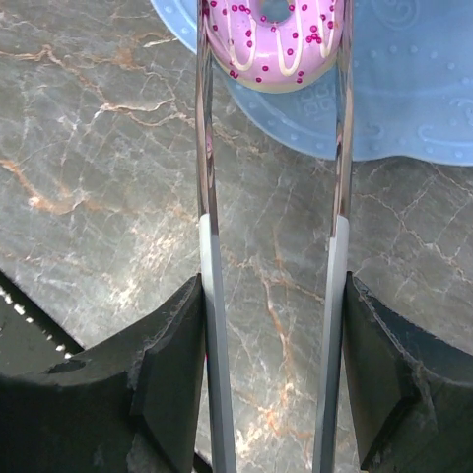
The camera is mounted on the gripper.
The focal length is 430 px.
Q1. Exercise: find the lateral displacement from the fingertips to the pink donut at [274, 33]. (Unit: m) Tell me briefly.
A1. Approximately 0.001 m left.

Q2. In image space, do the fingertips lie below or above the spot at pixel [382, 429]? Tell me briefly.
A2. The fingertips appear above the spot at pixel [382, 429] in the 2D image.

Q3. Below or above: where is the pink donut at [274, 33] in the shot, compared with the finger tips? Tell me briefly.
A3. The pink donut at [274, 33] appears above the finger tips in the shot.

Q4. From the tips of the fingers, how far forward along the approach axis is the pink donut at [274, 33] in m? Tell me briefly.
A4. 0.093 m.

